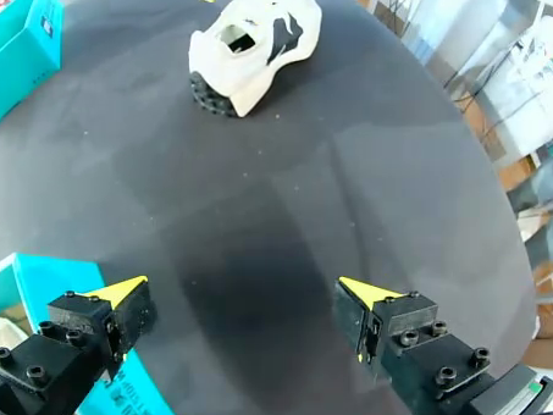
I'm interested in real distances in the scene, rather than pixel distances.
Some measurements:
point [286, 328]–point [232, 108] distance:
28.5 cm
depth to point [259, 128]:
32.9 cm
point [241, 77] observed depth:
28.9 cm
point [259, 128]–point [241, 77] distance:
7.2 cm
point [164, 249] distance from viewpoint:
28.5 cm
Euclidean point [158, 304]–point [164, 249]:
6.9 cm
